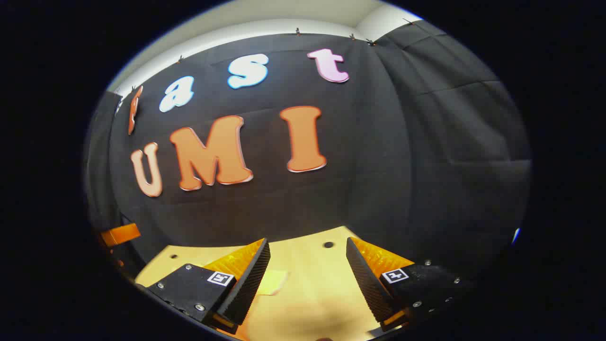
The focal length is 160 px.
Prompt: Measure the straight-line distance from the table at (312, 265) to the yellow sticky note at (272, 282). Report lengths in centimeters. Roughly is fine. Spell it out.
Response: fifteen centimetres

Prompt: What's the spatial distance between the point at (309, 95) and the point at (375, 132), in centimeters? Roughly is fine. Spell it out.
Response: thirty-five centimetres

Prompt: For the table at (312, 265) and the point at (297, 218), whose distance to the camera is larger?
Response: the point at (297, 218)

Prompt: How long would a straight line from the point at (223, 190) to the point at (432, 168) be, in centimeters? Roughly is fine. Spell it out.
Response: eighty-four centimetres

Prompt: the depth at the yellow sticky note at (272, 282), in centimeters? Roughly is fine. Spell it out.
Response: thirty-six centimetres

